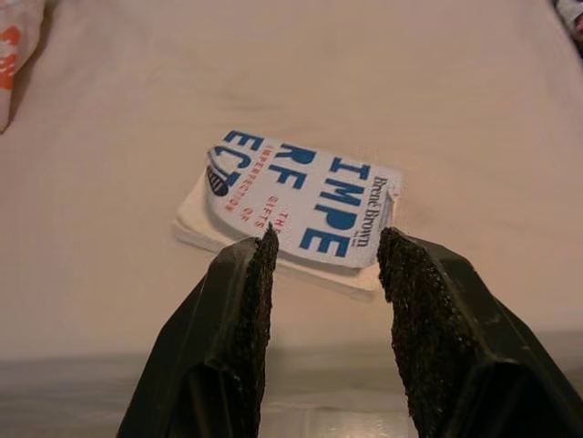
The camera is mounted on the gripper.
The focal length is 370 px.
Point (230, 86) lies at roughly 18.3 inches from the camera.
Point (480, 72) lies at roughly 18.5 inches from the camera.
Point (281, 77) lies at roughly 18.6 inches from the camera.
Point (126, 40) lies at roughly 20.5 inches from the camera.
